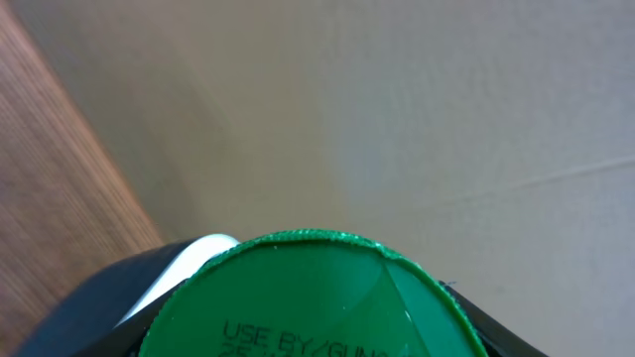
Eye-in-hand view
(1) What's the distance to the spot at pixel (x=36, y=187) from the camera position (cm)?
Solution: The camera is 15.7 cm from the spot at pixel (x=36, y=187).
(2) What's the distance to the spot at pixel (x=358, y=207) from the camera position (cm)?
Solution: The camera is 21.1 cm from the spot at pixel (x=358, y=207).
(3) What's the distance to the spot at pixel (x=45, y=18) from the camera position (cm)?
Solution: The camera is 18.1 cm from the spot at pixel (x=45, y=18).
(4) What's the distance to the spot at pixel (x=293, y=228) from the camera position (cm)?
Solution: The camera is 22.5 cm from the spot at pixel (x=293, y=228).
